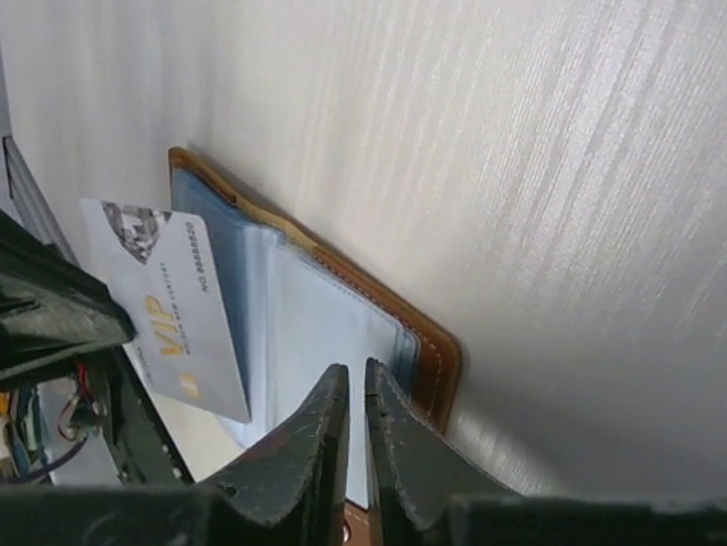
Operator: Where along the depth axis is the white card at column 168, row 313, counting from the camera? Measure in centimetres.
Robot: The depth is 21.3 centimetres.
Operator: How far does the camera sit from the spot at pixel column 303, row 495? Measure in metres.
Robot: It's roughly 0.070 metres from the lens.
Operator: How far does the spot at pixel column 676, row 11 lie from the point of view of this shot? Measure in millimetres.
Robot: About 83 millimetres.
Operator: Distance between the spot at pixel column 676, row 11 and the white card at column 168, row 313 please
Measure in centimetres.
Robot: 18.0 centimetres or so.
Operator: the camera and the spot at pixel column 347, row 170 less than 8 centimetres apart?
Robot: no
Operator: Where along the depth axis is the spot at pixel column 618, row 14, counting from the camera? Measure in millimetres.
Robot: Its depth is about 90 millimetres.
